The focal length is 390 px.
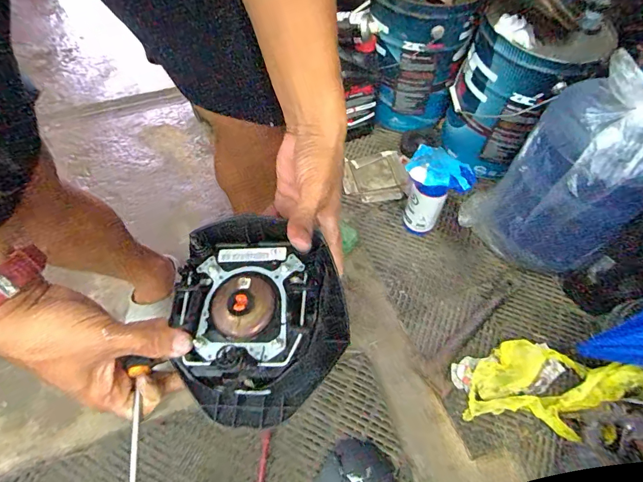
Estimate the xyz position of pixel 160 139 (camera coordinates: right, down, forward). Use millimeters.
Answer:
(-485, -307, 1206)

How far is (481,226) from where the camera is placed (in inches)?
38.26

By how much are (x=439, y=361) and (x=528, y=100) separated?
61.8 centimetres

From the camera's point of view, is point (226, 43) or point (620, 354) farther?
point (620, 354)

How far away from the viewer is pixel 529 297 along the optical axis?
2.918 ft

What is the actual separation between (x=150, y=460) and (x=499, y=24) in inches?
44.52

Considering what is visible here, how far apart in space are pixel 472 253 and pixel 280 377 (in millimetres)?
775

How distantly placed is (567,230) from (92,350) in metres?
0.823

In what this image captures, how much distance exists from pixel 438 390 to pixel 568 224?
416 mm

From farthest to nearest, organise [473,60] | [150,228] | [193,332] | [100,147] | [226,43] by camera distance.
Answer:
[100,147] > [150,228] > [473,60] > [226,43] > [193,332]

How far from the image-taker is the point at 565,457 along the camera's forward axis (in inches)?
27.70

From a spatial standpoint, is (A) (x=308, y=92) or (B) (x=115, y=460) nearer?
(A) (x=308, y=92)

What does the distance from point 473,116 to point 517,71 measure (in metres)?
0.145

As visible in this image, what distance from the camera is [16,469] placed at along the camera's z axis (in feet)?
2.381

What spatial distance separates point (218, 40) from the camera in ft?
1.562

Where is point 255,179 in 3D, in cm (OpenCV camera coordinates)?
(-10.2, -9.6, 61.5)

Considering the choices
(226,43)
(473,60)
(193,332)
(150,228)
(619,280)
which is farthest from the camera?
(150,228)

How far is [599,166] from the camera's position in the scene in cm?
66.2

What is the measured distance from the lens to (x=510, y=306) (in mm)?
888

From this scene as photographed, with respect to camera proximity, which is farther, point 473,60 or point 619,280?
point 473,60

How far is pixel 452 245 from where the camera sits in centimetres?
99.1

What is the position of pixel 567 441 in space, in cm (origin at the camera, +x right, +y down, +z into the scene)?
(45.9, 37.4, 71.3)

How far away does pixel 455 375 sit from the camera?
787 millimetres
